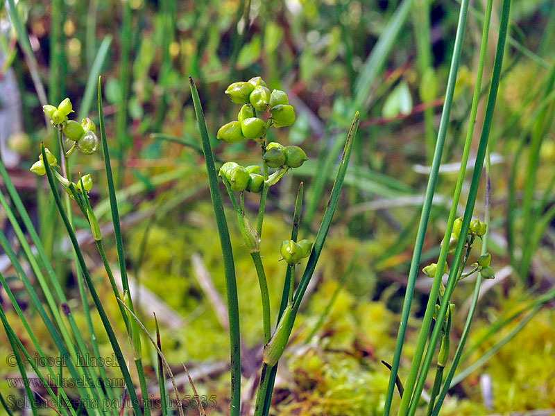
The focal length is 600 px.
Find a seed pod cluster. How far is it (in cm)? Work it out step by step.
Location: (254, 104)
Edges: (216, 136), (284, 92)
Size in pixels = sqrt((284 - 216)^2 + (136 - 92)^2) = 81 px
True size: about 1.9 cm
Depth = focal length * true size / size in pixels = 600 * 1.9 / 81 = 14.1 cm
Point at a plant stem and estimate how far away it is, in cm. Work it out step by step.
Location: (263, 295)
Edges: (257, 252), (267, 342)
Size in pixels = sqrt((267 - 257)^2 + (342 - 252)^2) = 91 px
True size: about 2.1 cm
Depth = focal length * true size / size in pixels = 600 * 2.1 / 91 = 13.8 cm
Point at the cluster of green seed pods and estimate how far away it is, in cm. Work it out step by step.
Location: (75, 136)
Edges: (68, 98), (72, 197)
Size in pixels = sqrt((72 - 68)^2 + (197 - 98)^2) = 99 px
True size: about 2.4 cm
Depth = focal length * true size / size in pixels = 600 * 2.4 / 99 = 14.5 cm
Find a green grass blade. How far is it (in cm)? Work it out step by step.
Location: (111, 191)
Edges: (98, 77), (127, 291)
Size in pixels = sqrt((127 - 98)^2 + (291 - 77)^2) = 216 px
True size: about 5.3 cm
Depth = focal length * true size / size in pixels = 600 * 5.3 / 216 = 14.7 cm
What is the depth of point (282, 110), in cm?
13.6
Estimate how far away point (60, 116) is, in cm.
14.0
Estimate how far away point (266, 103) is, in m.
0.135
